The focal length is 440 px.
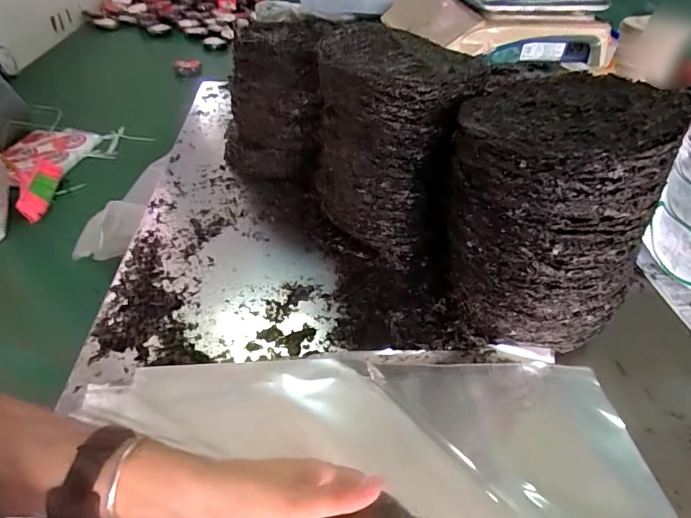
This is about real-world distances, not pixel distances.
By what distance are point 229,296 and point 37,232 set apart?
145.7 cm

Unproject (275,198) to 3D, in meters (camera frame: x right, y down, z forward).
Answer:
(-0.116, -0.102, 0.738)

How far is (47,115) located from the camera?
231.5 cm

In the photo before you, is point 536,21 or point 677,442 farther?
point 536,21

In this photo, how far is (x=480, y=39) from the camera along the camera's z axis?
694 millimetres

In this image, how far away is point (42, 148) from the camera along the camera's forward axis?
203.7cm

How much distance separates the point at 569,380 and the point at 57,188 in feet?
6.408

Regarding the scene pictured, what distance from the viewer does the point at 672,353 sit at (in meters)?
0.553

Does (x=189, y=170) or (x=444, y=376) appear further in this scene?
(x=189, y=170)

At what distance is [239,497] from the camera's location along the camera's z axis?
298 mm

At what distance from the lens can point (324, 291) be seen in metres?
0.601

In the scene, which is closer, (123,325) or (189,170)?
(123,325)

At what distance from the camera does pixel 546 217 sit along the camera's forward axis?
15.64 inches

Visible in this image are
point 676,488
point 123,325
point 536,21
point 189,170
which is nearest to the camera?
point 676,488

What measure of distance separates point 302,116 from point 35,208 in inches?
60.62

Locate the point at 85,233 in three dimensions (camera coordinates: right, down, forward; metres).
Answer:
(-0.928, -0.090, 1.593)

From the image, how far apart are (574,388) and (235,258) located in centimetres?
46.5

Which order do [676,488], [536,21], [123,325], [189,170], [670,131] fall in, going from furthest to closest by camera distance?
[189,170] → [536,21] → [123,325] → [676,488] → [670,131]

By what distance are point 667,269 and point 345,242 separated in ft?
1.583

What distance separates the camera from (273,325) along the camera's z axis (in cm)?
56.0

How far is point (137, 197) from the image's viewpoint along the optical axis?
4.682 ft

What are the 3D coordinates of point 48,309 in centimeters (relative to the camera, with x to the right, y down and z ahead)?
(-104.6, 18.0, 157.4)

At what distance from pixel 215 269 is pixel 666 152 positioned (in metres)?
0.536
